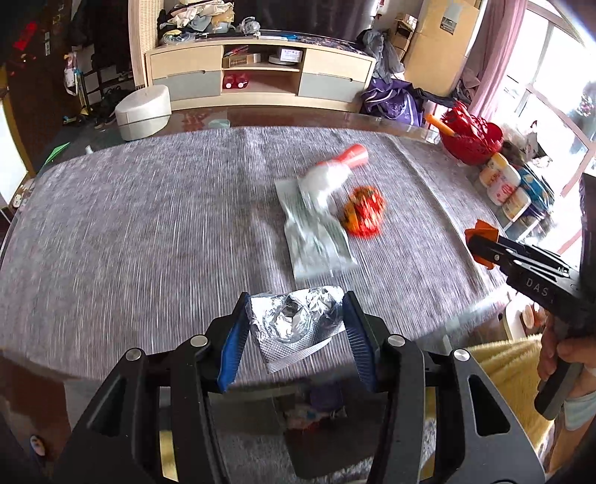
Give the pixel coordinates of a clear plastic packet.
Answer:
[316,238]

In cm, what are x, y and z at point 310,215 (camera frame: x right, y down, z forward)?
(1.3, -2.9, 26.9)

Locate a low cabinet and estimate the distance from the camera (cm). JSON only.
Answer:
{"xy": [261, 74], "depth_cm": 138.2}

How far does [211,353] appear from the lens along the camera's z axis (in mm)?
71

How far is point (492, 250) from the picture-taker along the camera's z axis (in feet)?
0.486

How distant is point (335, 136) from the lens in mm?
410

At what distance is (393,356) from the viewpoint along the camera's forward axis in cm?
6.8

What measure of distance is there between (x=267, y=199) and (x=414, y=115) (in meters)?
1.647

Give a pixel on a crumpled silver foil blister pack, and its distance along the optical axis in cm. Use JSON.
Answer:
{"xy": [294, 324], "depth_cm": 10.1}

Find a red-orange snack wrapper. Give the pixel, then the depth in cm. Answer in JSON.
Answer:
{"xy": [363, 216], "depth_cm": 25.7}

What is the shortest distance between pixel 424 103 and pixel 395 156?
4.910 feet

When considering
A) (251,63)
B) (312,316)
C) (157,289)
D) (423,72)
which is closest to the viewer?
(312,316)

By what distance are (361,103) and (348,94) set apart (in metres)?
0.134

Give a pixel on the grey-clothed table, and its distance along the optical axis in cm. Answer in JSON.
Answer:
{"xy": [130, 231], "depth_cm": 22.5}

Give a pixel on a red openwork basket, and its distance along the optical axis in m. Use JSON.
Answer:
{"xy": [471, 139], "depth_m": 0.415}

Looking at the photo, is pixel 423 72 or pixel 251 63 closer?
pixel 251 63

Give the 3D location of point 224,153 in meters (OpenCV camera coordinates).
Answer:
(-0.116, -0.135, 0.329)

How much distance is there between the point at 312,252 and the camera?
0.238 m

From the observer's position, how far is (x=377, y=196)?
268 millimetres

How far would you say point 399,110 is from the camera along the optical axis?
4.314 feet

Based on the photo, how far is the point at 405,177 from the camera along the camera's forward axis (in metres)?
0.375

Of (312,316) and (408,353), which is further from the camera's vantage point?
(312,316)

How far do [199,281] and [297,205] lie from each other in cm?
14.3
